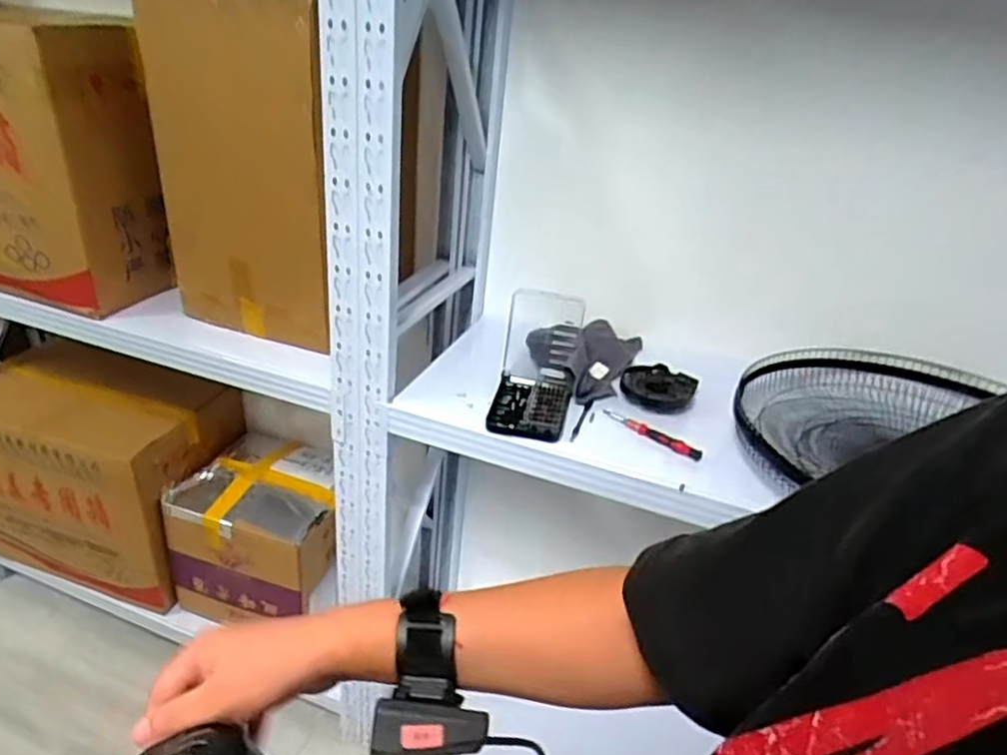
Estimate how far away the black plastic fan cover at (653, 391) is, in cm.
109.7
